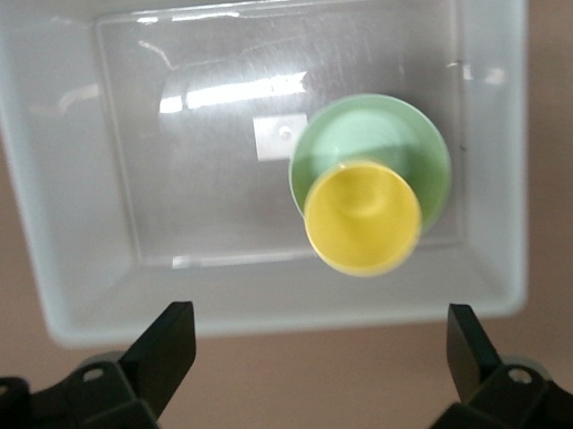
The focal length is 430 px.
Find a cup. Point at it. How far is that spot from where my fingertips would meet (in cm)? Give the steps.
Where the fingertips would meet: at (321, 330), depth ~ 16.4 cm
Cup: at (368, 212), depth ~ 33.1 cm
Ahead = object depth - fingertip depth = 33.1 - 16.4 = 16.7 cm
Right of the fingertips ~ 2.6 cm
Down from the fingertips ~ -2.8 cm
Distance = sqrt(ahead**2 + right**2 + down**2) = sqrt(16.7**2 + 2.6**2 + (-2.8)**2) = 17.1 cm
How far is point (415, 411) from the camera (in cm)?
41.4
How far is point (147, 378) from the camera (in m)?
0.12
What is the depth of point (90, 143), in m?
0.34
